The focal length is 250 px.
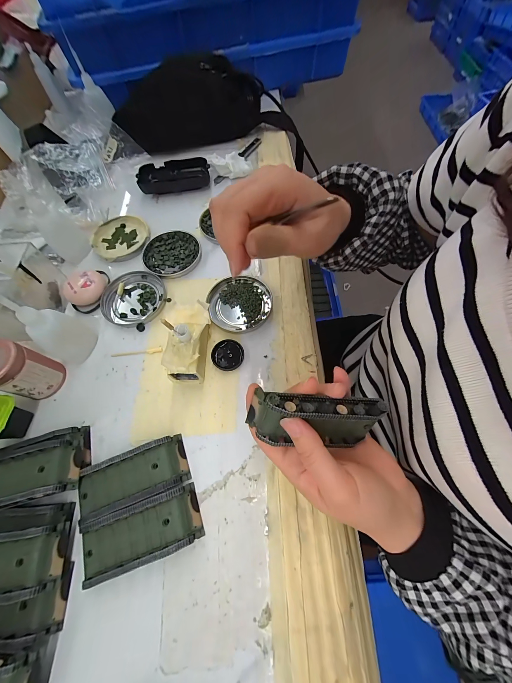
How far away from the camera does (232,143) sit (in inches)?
18.28

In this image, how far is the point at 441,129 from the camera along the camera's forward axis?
1773 mm

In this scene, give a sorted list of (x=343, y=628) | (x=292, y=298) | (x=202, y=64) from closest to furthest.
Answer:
(x=343, y=628) → (x=292, y=298) → (x=202, y=64)

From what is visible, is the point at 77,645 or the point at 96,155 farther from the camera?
the point at 96,155

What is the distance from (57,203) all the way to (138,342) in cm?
31.7

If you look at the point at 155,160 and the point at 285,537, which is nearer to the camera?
the point at 285,537

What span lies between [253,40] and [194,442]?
68.1 cm

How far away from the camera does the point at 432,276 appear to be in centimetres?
20.3

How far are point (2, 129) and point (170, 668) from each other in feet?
2.356

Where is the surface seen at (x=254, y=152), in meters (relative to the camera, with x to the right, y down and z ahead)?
(-0.003, -0.330, 0.441)

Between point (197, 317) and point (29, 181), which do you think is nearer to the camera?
point (197, 317)

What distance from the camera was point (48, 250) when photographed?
1.163 feet

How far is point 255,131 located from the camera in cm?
46.1

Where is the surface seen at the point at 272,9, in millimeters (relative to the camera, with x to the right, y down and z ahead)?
(28, -558, 424)

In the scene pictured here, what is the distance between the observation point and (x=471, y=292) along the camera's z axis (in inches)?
6.88

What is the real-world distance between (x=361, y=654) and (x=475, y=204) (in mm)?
352

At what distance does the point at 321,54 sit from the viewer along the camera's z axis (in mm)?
501

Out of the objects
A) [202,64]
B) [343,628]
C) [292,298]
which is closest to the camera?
[343,628]

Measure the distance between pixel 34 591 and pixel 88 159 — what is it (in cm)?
54.7

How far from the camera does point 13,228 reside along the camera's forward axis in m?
0.383

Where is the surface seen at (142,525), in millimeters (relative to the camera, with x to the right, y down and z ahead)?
(-96, 156, 214)

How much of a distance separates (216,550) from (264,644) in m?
0.068

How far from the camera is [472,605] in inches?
6.85
